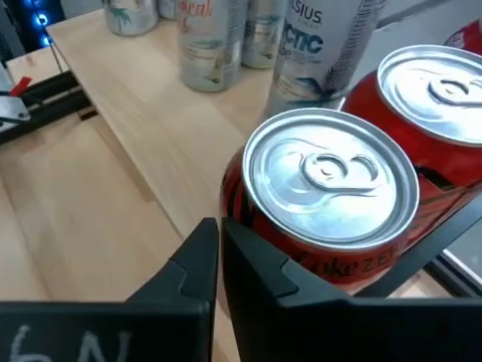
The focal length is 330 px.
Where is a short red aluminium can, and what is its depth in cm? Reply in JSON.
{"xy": [438, 95], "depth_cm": 11.9}
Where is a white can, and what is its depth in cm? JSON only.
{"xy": [210, 18], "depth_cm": 23.9}
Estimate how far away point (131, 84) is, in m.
0.31
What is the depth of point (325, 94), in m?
0.23
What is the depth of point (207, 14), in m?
0.24
